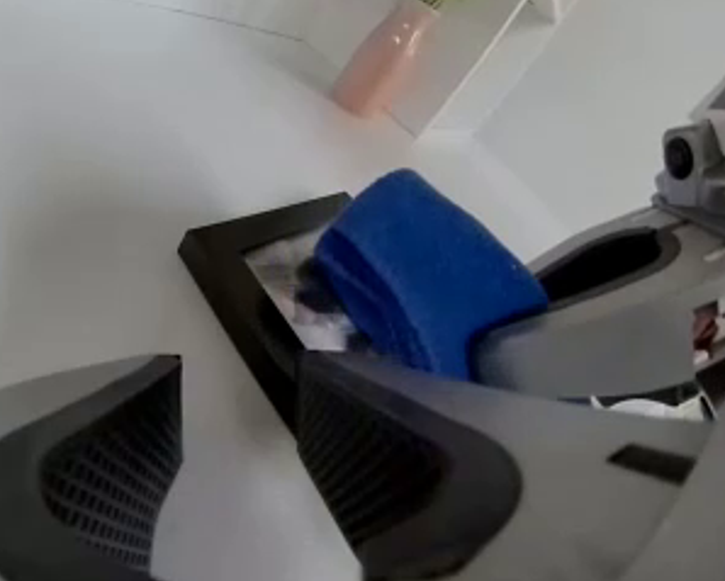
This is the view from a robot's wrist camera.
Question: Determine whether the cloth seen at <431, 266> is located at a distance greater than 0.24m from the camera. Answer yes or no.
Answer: No.

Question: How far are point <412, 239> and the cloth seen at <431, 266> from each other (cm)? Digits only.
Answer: 1.2

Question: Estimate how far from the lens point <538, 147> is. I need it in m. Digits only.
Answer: 0.666

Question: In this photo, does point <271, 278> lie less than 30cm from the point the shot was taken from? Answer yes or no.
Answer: Yes.

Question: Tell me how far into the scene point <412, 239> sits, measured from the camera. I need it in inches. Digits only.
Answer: 5.3

